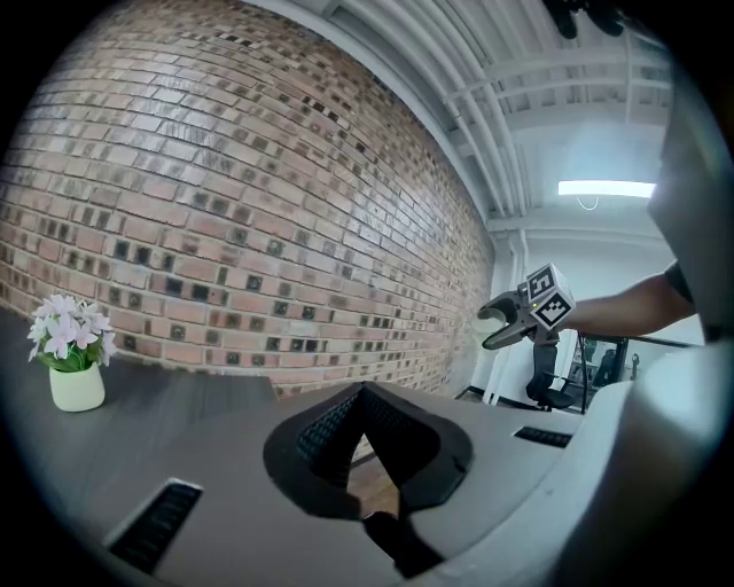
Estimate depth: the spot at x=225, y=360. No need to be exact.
The estimated depth of the spot at x=225, y=360 from the camera is 0.42 metres.

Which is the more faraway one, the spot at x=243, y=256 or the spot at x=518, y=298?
Between the spot at x=243, y=256 and the spot at x=518, y=298, the greater distance from the camera belongs to the spot at x=243, y=256.

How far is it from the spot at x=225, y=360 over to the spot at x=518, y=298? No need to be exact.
The vector from the spot at x=225, y=360 to the spot at x=518, y=298 has a length of 0.77 metres.

